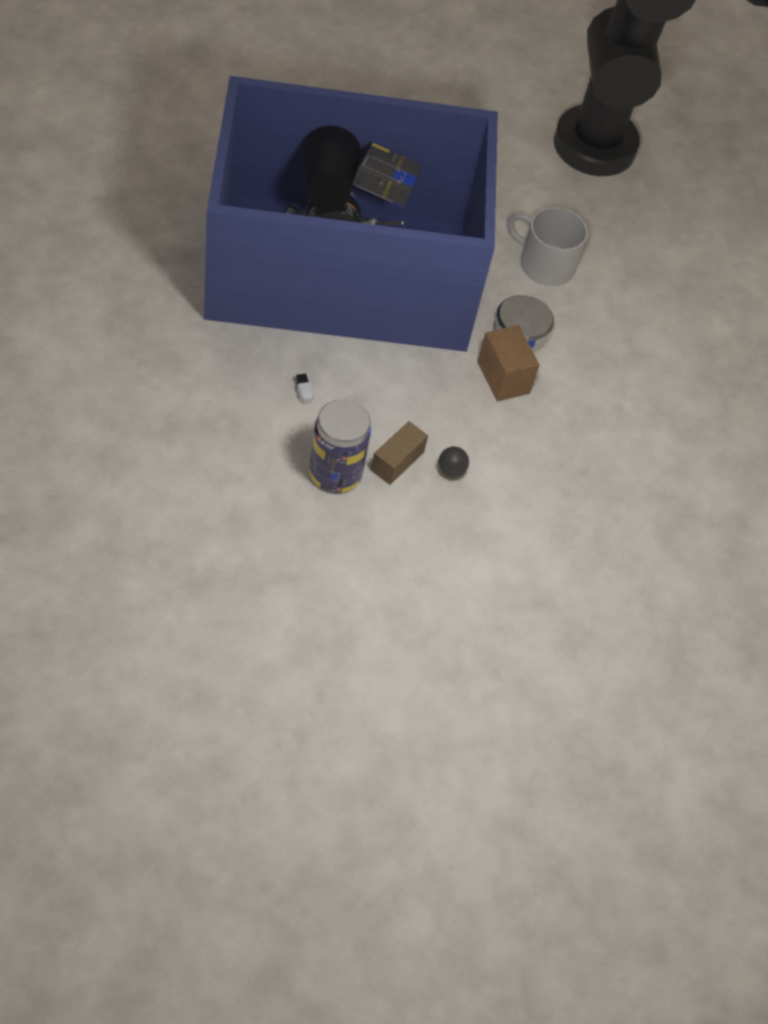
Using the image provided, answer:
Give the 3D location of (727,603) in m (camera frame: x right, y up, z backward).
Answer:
(0.455, -0.121, -1.936)

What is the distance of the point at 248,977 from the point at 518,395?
0.891 meters

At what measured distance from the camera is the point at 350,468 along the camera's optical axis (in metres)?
1.904

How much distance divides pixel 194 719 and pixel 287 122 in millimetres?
876

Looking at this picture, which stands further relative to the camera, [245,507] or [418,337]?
[418,337]

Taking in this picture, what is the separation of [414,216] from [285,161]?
21.7 centimetres

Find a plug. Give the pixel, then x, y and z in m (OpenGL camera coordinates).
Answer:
(304, 388), at (-0.110, 0.171, -2.020)

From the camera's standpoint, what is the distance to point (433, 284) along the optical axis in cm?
199.4

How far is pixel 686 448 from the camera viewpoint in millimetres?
2065

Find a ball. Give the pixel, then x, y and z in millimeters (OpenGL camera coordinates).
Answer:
(453, 461), at (93, 68, -1957)

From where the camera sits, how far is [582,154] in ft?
7.574

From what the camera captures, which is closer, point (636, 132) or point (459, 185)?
point (459, 185)

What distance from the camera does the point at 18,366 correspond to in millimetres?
2003

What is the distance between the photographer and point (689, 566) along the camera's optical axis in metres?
1.960

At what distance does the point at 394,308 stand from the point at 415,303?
3.2 centimetres

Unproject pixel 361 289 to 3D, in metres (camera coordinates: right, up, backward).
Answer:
(-0.031, 0.306, -2.011)

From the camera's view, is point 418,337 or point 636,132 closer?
point 418,337

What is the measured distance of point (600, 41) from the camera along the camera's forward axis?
2186mm

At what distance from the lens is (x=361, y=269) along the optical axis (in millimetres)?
1977
